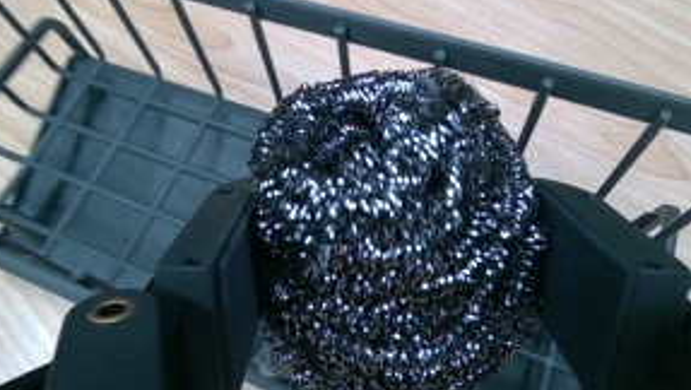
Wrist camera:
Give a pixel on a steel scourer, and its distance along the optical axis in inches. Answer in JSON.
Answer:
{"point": [396, 249], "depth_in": 3.2}
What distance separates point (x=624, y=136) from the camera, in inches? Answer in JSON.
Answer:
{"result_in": 8.9}
